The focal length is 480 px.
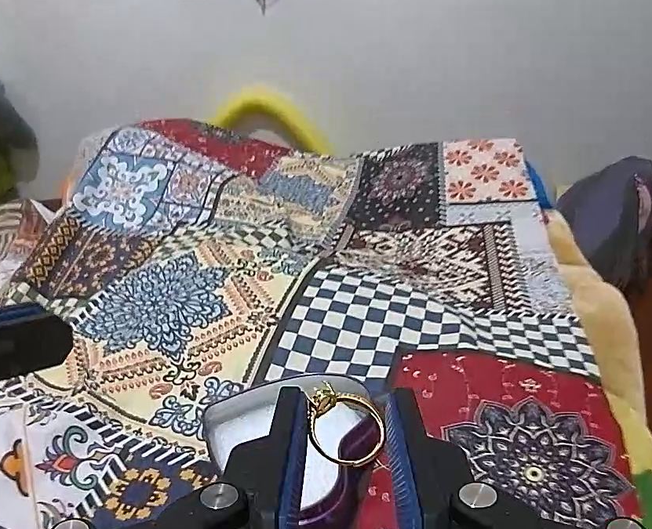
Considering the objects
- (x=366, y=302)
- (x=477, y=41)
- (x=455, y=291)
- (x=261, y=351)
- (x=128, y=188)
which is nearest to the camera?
(x=261, y=351)

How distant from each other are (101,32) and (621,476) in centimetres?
168.5

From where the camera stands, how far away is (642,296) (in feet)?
4.20

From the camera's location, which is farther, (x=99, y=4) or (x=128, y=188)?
(x=99, y=4)

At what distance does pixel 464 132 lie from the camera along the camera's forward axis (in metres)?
1.40

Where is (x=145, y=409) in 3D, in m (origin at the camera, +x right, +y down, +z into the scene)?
(-0.126, 0.099, 0.309)

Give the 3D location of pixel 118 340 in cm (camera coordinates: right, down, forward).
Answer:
(-16.6, 6.0, 36.0)

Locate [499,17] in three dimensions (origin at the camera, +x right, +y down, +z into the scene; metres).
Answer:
(0.488, -0.711, 1.192)

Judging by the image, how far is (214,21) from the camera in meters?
1.30

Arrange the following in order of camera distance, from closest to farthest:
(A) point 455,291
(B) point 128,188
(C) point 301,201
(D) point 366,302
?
(D) point 366,302 → (A) point 455,291 → (B) point 128,188 → (C) point 301,201

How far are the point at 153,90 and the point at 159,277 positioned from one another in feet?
4.02

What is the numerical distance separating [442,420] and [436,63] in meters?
1.25

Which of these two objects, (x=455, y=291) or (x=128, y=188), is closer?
(x=455, y=291)

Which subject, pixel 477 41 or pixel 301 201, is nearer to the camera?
pixel 301 201

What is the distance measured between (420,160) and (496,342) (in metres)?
0.44

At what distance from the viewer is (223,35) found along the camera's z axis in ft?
4.34

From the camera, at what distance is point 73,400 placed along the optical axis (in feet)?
0.96

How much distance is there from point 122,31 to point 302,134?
692 mm

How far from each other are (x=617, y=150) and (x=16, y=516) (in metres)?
1.68

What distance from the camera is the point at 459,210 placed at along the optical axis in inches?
25.16

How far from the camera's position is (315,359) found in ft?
1.13

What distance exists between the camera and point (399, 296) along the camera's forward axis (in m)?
0.40

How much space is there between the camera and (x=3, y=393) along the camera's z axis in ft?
0.96
